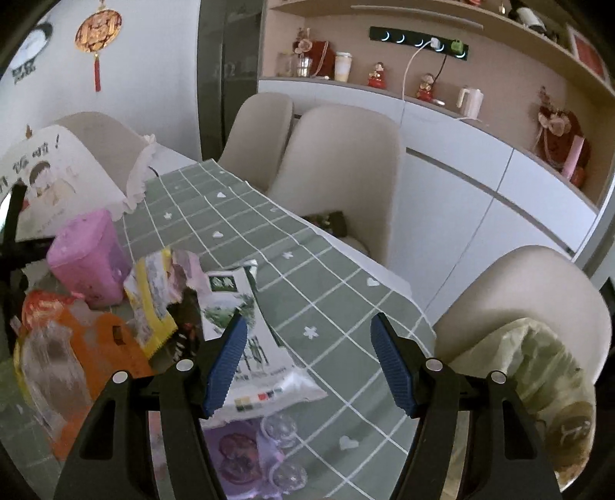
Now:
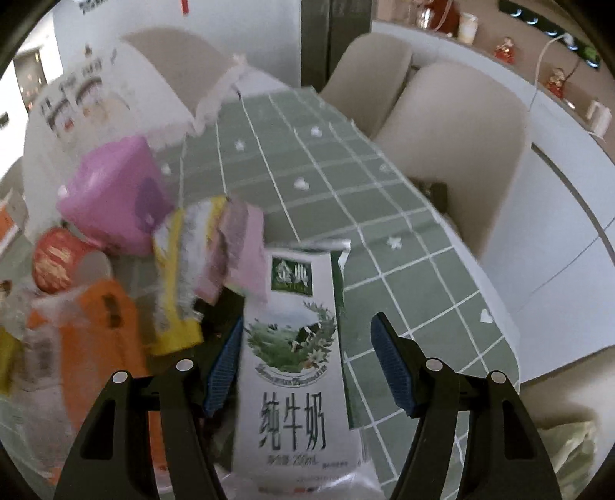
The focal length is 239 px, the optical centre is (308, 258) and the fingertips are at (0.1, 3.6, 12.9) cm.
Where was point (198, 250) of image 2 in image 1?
[162, 280]
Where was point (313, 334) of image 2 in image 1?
[242, 309]
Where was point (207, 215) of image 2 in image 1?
[161, 260]
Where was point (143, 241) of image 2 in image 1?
[117, 289]
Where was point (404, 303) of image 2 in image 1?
[303, 288]
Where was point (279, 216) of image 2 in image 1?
[206, 257]
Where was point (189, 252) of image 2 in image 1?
[156, 283]
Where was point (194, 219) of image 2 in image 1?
[153, 264]
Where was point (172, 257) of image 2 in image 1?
[145, 289]
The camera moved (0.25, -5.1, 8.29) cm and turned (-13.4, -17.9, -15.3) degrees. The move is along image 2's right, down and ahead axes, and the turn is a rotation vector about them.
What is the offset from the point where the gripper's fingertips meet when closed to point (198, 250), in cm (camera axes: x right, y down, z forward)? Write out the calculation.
Match in image 1: (162, 280)
Lens distortion: too large to triangulate
Depth ≈ 13.5 cm
Right of the camera ≈ -6.7 cm
Down from the camera ≈ -0.4 cm
From the fingertips = (right, down, depth) - fingertips = (-6.7, -0.4, 13.5) - (0.1, 3.6, 12.9) = (-6.8, -4.0, 0.6) cm
Is that point where the fingertips would close? no
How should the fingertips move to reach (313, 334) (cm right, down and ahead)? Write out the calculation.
Match in image 1: (242, 309)
Lens distortion: small
Corrected for the turn = (242, 309) rotated by (13.4, 17.9, 15.3) degrees = (315, 243)
Parallax in y = 243 - 334 = -91 px
Pixels from centre = 243 - 258 = -15 px
Depth = (focal length · move down - pixels from centre · move ahead) / parallax = (239 · (-5.1) - (-15) · 8.29) / (-91) = (-1218.9 - (-124.35)) / (-91) = -1094.55 / (-91) = 12.0 cm
Right of the camera ≈ 0.3 cm
Down from the camera ≈ 4.0 cm
From the fingertips = (right, down, depth) - fingertips = (0.3, 4.0, 12.0) - (0.1, 3.6, 12.9) = (0.2, 0.4, -0.9) cm
Is that point where the fingertips would close? yes
